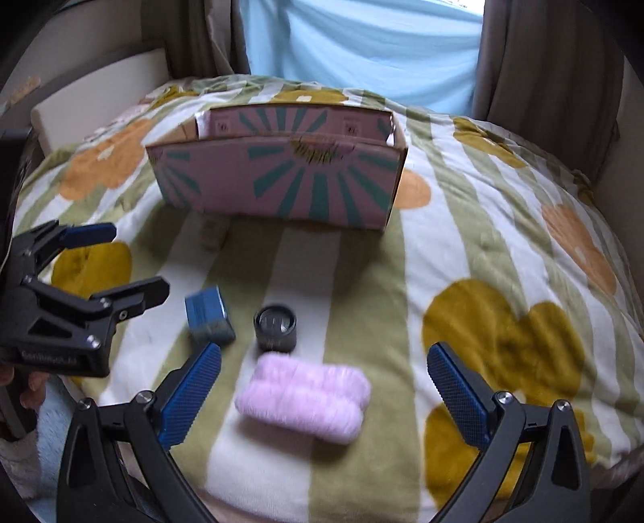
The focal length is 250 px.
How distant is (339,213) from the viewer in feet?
0.845

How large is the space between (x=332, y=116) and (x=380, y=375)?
34.3 cm

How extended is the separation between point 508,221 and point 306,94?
0.653m

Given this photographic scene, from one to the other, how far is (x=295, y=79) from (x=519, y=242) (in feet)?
3.769

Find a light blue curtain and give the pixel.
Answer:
(362, 48)

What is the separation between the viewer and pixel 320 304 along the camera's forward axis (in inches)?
9.04

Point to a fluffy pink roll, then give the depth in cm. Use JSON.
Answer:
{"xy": [304, 396], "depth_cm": 13.1}

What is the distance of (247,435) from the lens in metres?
0.142

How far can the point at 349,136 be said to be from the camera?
1.095ft

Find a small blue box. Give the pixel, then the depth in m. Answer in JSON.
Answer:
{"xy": [209, 316], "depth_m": 0.184}

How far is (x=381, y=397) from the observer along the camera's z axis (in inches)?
6.39

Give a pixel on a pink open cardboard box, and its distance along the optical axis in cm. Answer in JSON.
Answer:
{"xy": [282, 181], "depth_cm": 24.1}

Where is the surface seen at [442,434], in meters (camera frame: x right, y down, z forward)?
(0.089, 0.118, 0.137)

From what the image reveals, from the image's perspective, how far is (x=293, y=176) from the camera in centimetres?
23.4

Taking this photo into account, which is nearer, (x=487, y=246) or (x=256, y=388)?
(x=256, y=388)

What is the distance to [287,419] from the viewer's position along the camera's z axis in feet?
0.400

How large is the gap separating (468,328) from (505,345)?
0.049 m

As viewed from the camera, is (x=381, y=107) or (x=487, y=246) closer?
(x=487, y=246)

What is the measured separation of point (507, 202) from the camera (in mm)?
324

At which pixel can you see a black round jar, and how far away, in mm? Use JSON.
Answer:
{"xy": [275, 328], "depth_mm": 191}

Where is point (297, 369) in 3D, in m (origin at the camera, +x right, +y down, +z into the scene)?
(-0.016, 0.061, 0.150)

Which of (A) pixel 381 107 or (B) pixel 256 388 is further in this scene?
(A) pixel 381 107
